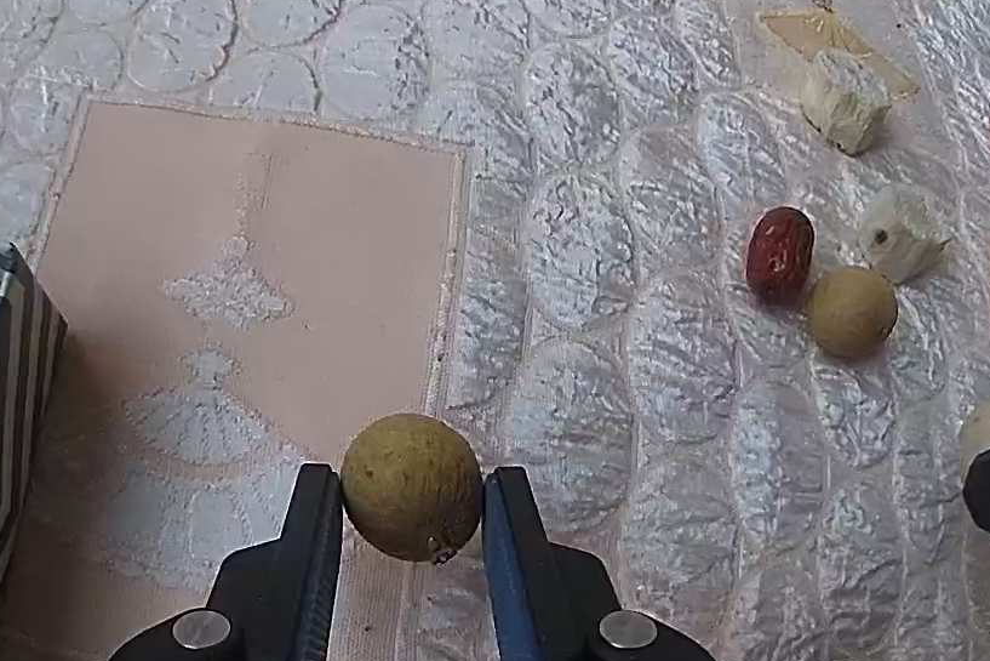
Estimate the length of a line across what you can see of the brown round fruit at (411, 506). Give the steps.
Actual span ≈ 2.5 cm
Opposite edges: (411, 414), (411, 560)
Span in the image = 560 − 414 = 146 px
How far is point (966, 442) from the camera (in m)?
0.127
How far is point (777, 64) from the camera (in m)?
0.226
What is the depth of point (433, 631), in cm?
14.1
